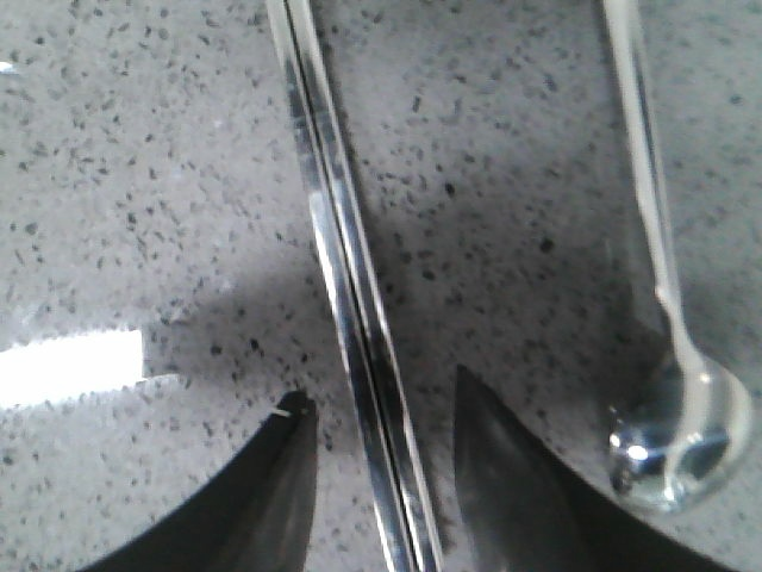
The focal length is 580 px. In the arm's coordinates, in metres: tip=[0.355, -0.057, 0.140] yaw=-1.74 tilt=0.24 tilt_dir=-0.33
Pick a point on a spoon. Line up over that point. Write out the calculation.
Spoon: at (679, 443)
Where the gripper would land: (386, 390)
Error right in the picture ≈ 0.074 m
Error up in the picture ≈ -0.018 m
Picture right, in the arm's axes = (cos(yaw), sin(yaw)) = (cos(-1.74), sin(-1.74)) = (-0.168, -0.986)
Picture up, in the arm's axes = (-sin(yaw), cos(yaw)) = (0.986, -0.168)
Move = error right × picture right + error up × picture up = 0.074 × (-0.168, -0.986) + (-0.018) × (0.986, -0.168) = (-0.030, -0.070) m
Goal = tip + move = (0.355, -0.057) + (-0.030, -0.070) = (0.325, -0.127) m
Distance to move = √((-0.030)² + (-0.070)²) = 0.076 m
Lined up before the move (within 0.02 m)? 0.076 ≥ 0.02, so no
